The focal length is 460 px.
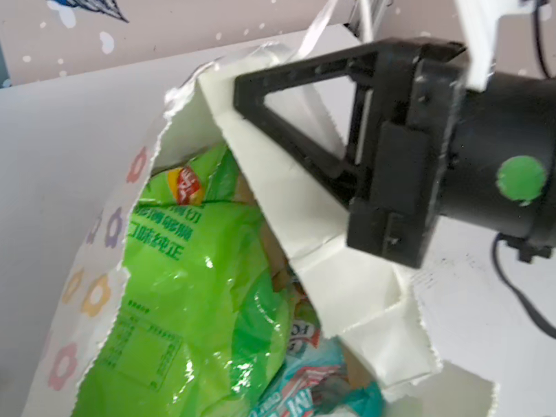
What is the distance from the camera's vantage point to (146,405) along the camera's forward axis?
22.6 cm

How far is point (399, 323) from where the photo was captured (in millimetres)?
206

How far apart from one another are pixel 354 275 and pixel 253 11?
1.897ft

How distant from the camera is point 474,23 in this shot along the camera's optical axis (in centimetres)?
14.6

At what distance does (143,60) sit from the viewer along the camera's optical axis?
2.126 feet

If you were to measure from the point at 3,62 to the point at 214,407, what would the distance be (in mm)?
480

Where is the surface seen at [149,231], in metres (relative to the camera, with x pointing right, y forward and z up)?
(-0.062, 0.238, -0.010)

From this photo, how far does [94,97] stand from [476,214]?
20.35 inches

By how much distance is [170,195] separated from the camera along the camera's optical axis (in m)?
0.248

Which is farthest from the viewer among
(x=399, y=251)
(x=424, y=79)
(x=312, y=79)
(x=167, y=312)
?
(x=167, y=312)

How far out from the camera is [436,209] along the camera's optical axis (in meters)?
0.154

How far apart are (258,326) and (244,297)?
0.017m

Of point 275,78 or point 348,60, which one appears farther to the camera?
point 275,78

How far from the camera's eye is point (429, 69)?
13.2cm

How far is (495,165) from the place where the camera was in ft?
0.495

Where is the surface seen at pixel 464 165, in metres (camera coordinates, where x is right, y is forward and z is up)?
(0.065, 0.153, 0.014)

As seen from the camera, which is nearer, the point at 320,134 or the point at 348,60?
the point at 348,60

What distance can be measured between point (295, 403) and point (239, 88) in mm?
168

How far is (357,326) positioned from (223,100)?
0.116m

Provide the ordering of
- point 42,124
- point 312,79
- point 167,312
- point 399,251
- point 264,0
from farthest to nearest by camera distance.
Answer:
point 264,0 > point 42,124 > point 167,312 > point 312,79 > point 399,251

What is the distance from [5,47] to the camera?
0.539 metres

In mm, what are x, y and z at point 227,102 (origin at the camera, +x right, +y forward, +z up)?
(-23, 217, 47)

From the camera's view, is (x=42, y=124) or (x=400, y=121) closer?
(x=400, y=121)
